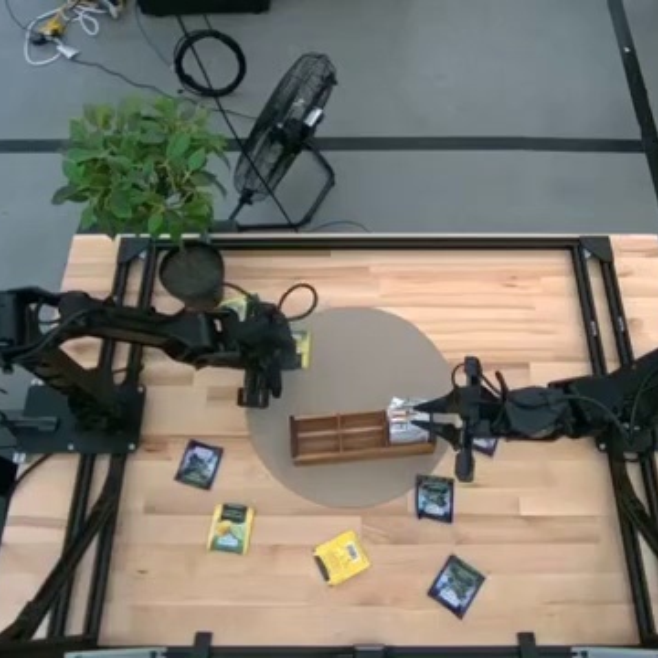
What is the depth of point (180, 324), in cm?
81.6
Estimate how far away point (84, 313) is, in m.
0.704
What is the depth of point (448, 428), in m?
0.847
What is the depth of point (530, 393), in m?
0.753
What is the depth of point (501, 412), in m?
0.830
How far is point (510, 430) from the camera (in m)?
0.823
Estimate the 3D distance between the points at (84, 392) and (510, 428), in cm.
62.8
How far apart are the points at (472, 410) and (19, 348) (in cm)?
56.6
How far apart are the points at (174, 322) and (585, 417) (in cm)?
58.1
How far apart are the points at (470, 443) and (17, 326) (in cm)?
61.2
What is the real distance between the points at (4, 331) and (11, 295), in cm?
5.4
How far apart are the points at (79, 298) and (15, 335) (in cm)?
8.1
